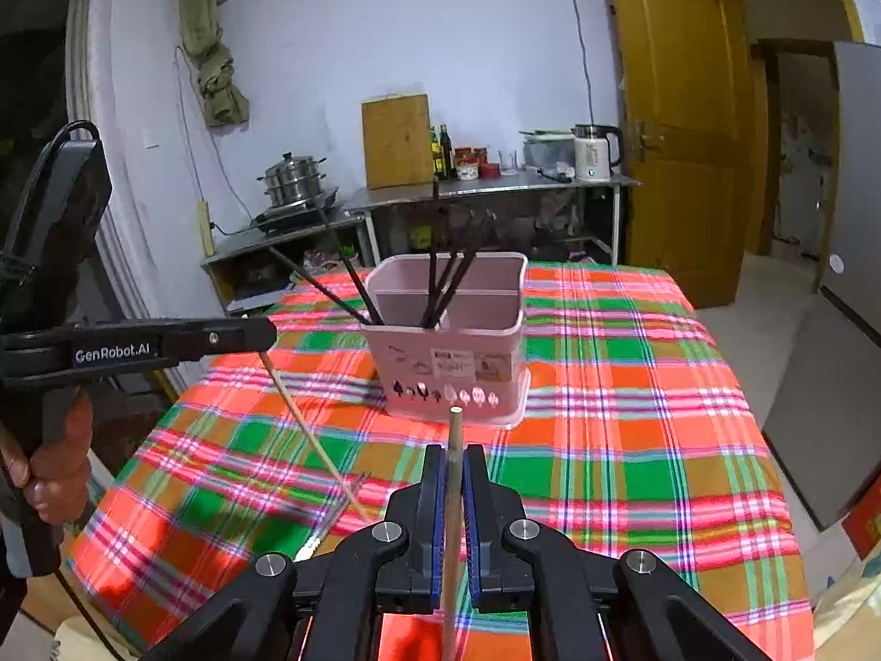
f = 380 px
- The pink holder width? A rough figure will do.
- Roughly 15 centimetres.
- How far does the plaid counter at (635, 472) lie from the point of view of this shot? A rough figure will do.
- Roughly 29 centimetres.
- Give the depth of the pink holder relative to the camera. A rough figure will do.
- Roughly 32 centimetres.
